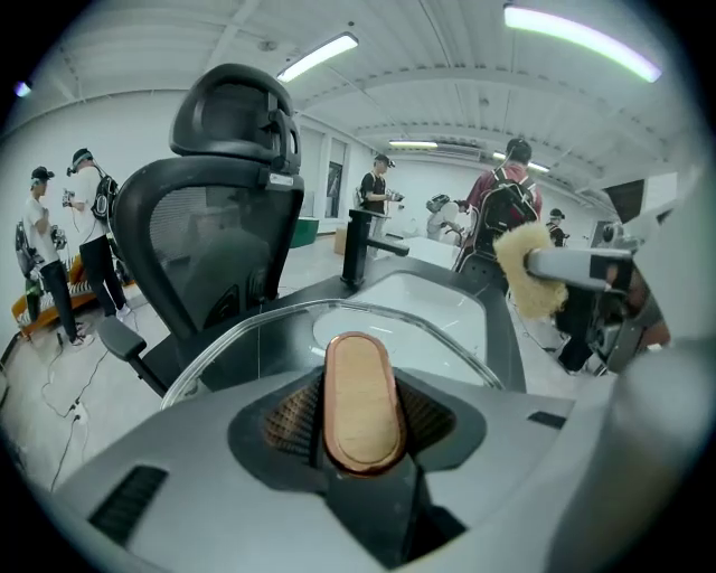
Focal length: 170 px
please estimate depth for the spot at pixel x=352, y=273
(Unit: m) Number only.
0.42
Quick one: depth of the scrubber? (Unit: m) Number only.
0.13
